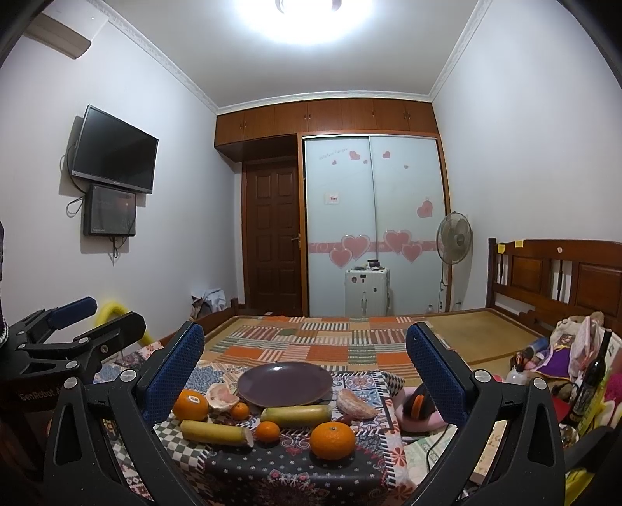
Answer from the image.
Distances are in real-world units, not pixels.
> How far is the point at (332, 260) located from the point at (255, 167)? No need to be exact.
Roughly 1.7 metres.
> Can you measure the point at (161, 287) to the point at (444, 269)? No need to be exact.
Roughly 2.4 metres.
> Please tell me the depth of the point at (128, 213) as seen from the camera. No need to be exact.
Roughly 1.2 metres.
> From the camera, how far is the point at (463, 249)? No need to be exact.
Roughly 1.7 metres.
> For this image, is the point at (161, 287) less than 1 metre away from the camera? Answer yes or no.
No.
